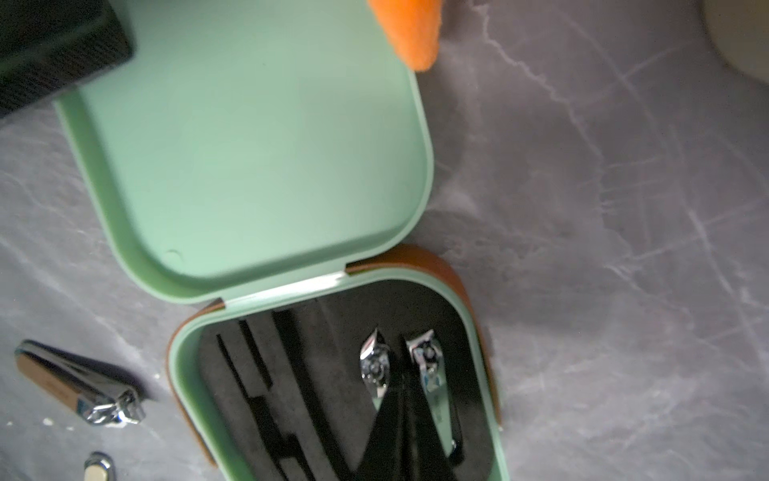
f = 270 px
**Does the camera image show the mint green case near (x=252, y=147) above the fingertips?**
Yes.

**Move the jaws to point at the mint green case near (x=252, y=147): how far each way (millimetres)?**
To face the mint green case head-on, the hand should translate 45 mm left and 73 mm up.

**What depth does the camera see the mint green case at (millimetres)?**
The mint green case has a depth from the camera of 87 mm.

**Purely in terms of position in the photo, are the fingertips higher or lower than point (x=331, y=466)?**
In the photo, the fingertips appear higher than point (x=331, y=466).

